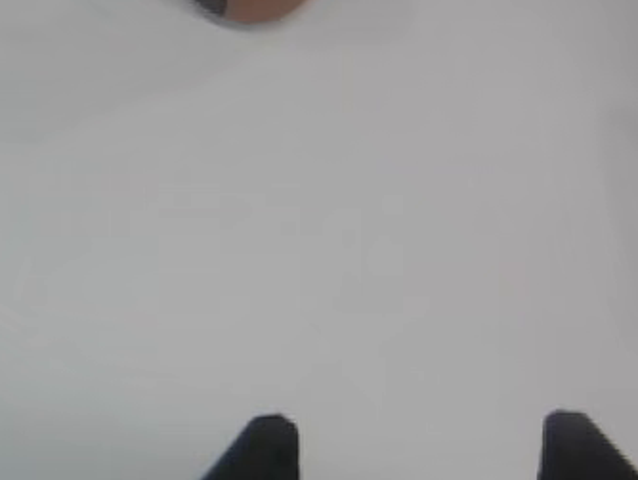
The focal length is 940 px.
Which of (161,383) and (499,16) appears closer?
(161,383)

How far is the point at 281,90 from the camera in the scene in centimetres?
35.1

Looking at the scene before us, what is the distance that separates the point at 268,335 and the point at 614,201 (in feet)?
0.471

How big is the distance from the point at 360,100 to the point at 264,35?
0.141 feet

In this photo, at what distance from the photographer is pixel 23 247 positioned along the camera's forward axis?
0.328 metres

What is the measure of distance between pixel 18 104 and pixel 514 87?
0.182 metres

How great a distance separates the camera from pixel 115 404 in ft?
1.053

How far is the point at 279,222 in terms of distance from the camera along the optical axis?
0.340 metres

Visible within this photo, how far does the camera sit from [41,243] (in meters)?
0.329

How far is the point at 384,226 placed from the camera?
345 mm

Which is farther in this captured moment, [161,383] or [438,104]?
[438,104]

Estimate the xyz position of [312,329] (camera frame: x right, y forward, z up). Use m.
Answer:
(-0.002, 0.334, -0.032)

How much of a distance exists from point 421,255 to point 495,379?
53 mm

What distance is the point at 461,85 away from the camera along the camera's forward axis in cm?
36.0

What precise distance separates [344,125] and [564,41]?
9.8cm

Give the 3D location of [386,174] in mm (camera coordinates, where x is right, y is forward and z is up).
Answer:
(25, 349, 24)

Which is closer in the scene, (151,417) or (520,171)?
(151,417)

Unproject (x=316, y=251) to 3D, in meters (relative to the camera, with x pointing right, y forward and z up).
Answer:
(-0.001, 0.339, -0.004)

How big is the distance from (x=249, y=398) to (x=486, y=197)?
0.115 m

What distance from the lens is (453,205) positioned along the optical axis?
35.0 cm

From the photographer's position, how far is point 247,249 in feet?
1.104
